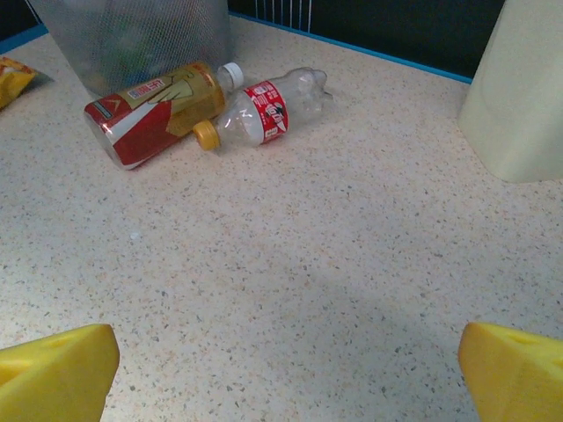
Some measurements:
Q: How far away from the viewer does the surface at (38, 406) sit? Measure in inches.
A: It's about 2.6in away.
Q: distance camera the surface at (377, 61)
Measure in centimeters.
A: Approximately 50.5cm.
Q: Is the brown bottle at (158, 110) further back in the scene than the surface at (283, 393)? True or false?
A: True.
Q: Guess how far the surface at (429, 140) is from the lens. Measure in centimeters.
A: Maybe 39.9cm.
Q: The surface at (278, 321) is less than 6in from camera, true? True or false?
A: False.
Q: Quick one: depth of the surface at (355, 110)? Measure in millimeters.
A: It's roughly 436mm from the lens.
